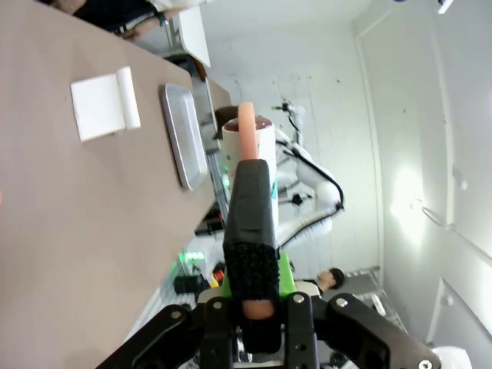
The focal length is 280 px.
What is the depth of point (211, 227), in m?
2.477
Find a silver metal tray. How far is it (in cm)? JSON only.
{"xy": [178, 105], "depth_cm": 95.9}
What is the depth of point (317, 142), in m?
3.769
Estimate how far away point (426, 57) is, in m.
1.947
